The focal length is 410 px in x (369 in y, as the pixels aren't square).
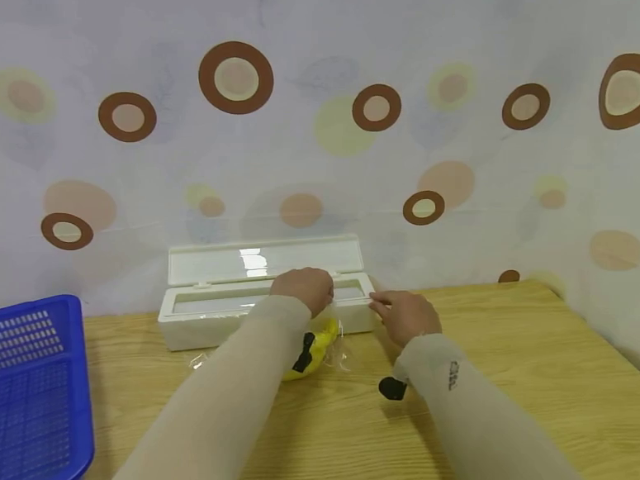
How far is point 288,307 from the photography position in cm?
47.6

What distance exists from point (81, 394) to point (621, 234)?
0.761 m

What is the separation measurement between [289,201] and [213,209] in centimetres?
12.7

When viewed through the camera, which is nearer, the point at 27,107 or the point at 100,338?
the point at 27,107

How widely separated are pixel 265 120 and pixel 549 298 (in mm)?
608

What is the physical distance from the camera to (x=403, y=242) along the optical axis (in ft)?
2.466

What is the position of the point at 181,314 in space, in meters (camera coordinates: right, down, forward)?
(-0.211, 0.126, 0.615)

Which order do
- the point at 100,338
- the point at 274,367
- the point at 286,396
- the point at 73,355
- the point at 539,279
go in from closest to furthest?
the point at 274,367, the point at 73,355, the point at 286,396, the point at 100,338, the point at 539,279

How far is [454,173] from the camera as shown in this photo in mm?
693

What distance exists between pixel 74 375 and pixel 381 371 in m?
0.408

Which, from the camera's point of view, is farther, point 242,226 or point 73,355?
point 242,226

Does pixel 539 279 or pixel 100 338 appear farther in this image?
pixel 539 279

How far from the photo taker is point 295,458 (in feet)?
1.589

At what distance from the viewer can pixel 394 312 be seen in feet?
1.881

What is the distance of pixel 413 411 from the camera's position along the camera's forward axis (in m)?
0.545

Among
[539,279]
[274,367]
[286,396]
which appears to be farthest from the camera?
[539,279]

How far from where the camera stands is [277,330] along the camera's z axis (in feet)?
1.439

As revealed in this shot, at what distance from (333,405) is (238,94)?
1.630 ft

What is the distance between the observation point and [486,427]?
1.217 feet

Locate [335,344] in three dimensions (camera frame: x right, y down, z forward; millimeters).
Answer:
(22, 174, 608)

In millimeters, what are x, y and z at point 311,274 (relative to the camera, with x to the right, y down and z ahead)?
(-13, 54, 577)

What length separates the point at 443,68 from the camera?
0.601 metres

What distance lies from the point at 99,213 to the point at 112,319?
0.721 feet
